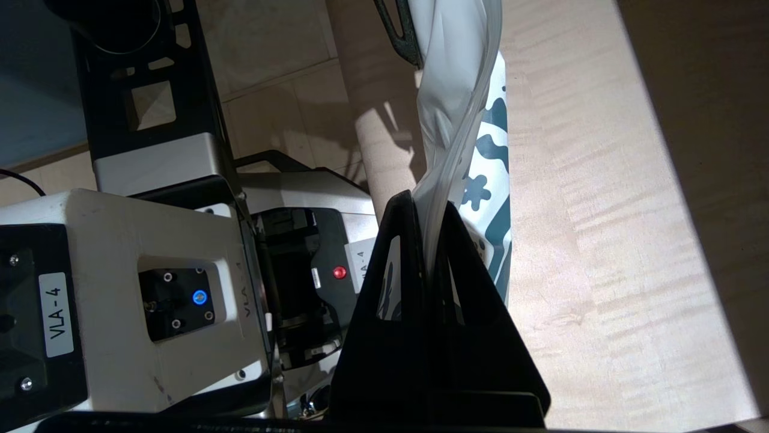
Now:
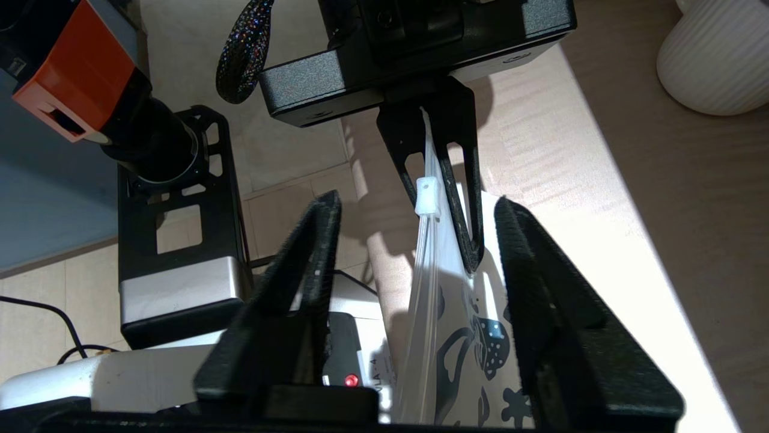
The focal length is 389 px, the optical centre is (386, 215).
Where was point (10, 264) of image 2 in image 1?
out of view
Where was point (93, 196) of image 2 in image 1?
[56, 94]
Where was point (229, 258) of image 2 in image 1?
[207, 135]
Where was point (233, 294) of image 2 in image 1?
[214, 172]
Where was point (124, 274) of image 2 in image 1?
[96, 153]
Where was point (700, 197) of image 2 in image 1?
[702, 38]
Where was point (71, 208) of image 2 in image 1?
[33, 108]
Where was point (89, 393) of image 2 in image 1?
[62, 220]
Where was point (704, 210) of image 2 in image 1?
[704, 52]
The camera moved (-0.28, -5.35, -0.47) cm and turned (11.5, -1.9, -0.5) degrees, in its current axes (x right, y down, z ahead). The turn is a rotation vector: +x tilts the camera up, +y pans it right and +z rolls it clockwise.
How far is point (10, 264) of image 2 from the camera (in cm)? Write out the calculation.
Match in image 1: out of view, so can't triangulate
Depth ≈ 112.5 cm
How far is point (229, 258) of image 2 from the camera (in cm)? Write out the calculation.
Match in image 1: (207, 135)
Lens distortion: small
With the camera's turn undone = (207, 135) rotated by (-11.5, 1.9, 0.5) degrees = (226, 213)
Parallax in y = 213 - 258 = -45 px
Pixels from centre = 213 - 215 = -2 px
Depth = (focal length · move down - pixels from centre · move ahead) / parallax = (389 · (-5.35) - (-2) · (-0.47)) / (-45) = (-2081.15 - 0.94) / (-45) = -2082.09 / (-45) = 46.3 cm
